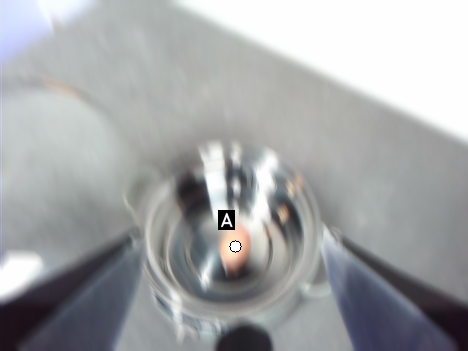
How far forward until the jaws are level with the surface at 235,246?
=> 0.286 meters
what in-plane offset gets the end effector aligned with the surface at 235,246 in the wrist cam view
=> left by 0.006 meters; down by 0.195 meters
